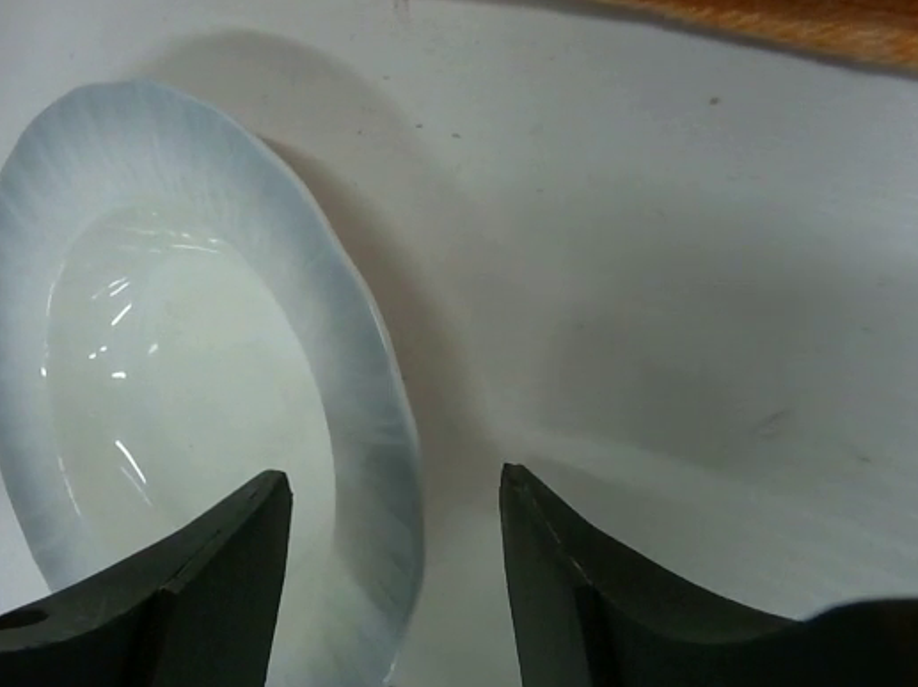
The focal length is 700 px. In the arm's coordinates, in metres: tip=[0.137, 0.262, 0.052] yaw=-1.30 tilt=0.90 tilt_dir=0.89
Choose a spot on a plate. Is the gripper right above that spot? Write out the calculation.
Plate: pixel (185, 338)
Where the gripper would land: (404, 478)
Gap right in the image ≈ -0.097 m
Gap up in the image ≈ 0.024 m
Image right, in the arm's axes = (cos(yaw), sin(yaw)) = (cos(-1.30), sin(-1.30)) = (0.267, -0.964)
Image up, in the arm's axes = (-sin(yaw), cos(yaw)) = (0.964, 0.267)
Move = gap right · image right + gap up · image up = -0.097 · (0.267, -0.964) + 0.024 · (0.964, 0.267) = (-0.003, 0.100) m
New position = tip + move = (0.137, 0.262) + (-0.003, 0.100) = (0.134, 0.362) m
Distance to move = √((-0.003)² + 0.100²) = 0.100 m
Lined up (within 0.02 m)? 0.100 ≥ 0.02, so no
